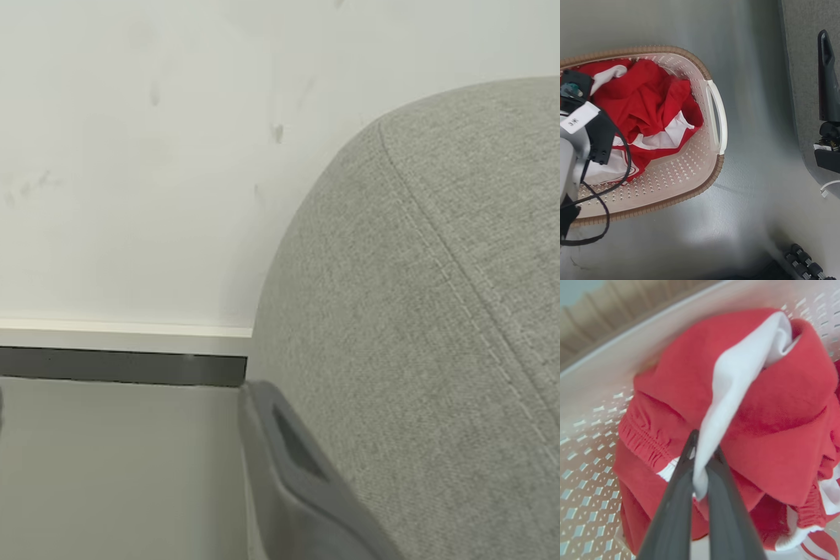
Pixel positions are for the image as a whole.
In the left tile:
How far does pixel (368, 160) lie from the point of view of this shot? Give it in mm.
283 millimeters
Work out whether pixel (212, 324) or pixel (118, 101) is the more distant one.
pixel (212, 324)
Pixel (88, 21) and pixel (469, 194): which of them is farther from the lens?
pixel (88, 21)
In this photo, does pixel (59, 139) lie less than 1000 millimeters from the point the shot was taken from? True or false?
true
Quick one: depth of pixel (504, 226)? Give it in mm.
203 millimeters
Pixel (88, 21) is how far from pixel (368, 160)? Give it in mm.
240 millimeters
